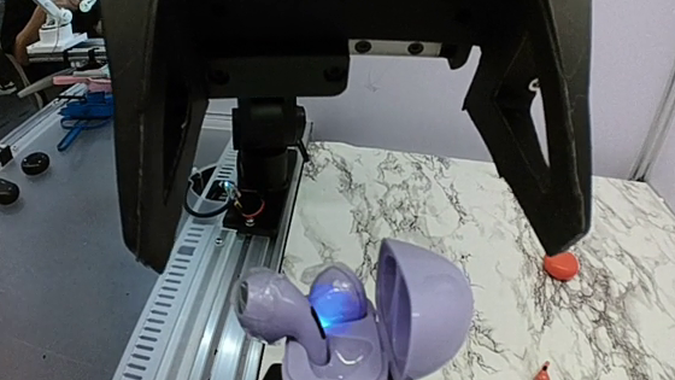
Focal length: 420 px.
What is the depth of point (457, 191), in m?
0.61
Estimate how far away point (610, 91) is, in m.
0.68
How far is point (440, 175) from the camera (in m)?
0.65
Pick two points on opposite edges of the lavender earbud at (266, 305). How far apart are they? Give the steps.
True size ≈ 1.8 cm
Endpoints: (235, 294), (317, 323)
Size in the image = √((317 - 235)² + (323 - 294)²) = 87 px
